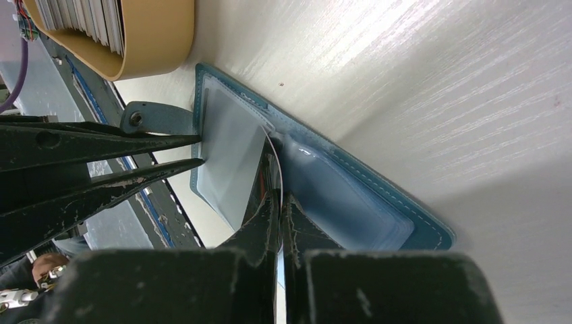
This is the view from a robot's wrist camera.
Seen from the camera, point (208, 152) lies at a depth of 7.6 in.
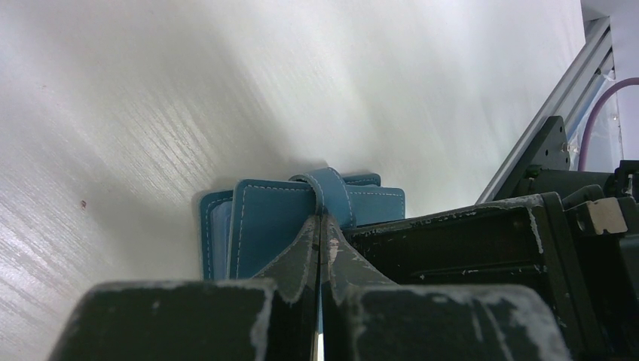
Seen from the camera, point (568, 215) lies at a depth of 4.0 in.
